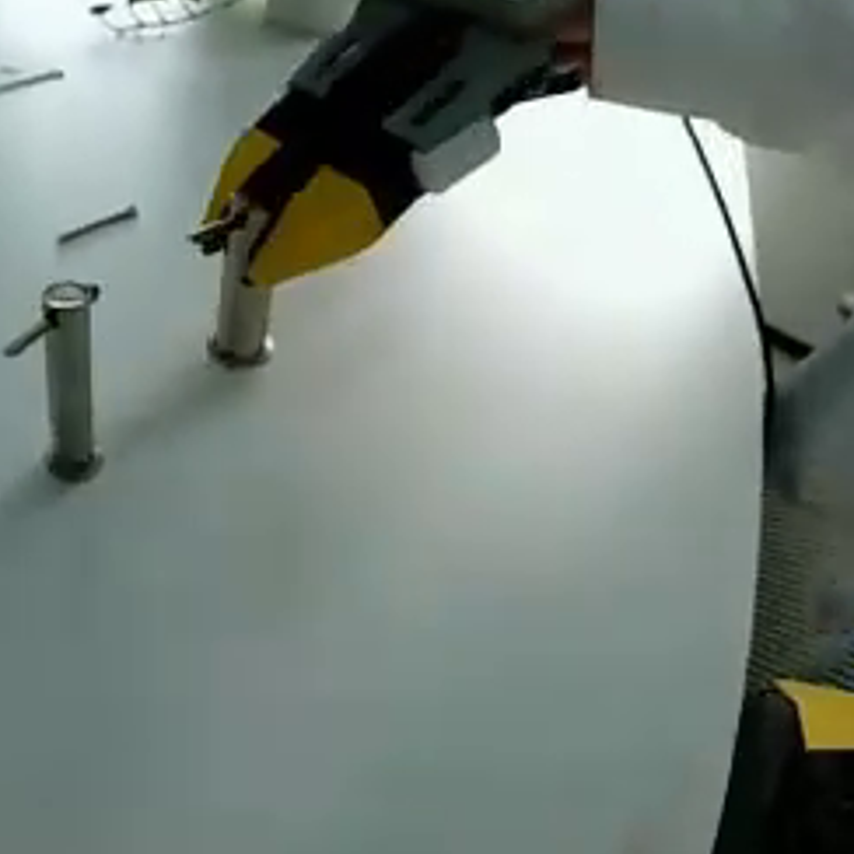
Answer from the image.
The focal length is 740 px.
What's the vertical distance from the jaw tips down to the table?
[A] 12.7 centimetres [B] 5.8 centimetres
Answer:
[B] 5.8 centimetres
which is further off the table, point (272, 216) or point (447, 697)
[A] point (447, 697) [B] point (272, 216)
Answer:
[B] point (272, 216)
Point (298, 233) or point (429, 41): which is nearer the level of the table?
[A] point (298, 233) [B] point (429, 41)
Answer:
[A] point (298, 233)
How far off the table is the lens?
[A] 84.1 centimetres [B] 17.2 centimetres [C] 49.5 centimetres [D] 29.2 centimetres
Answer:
[B] 17.2 centimetres
